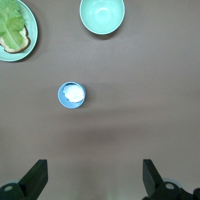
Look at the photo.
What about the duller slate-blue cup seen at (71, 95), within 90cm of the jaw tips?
yes
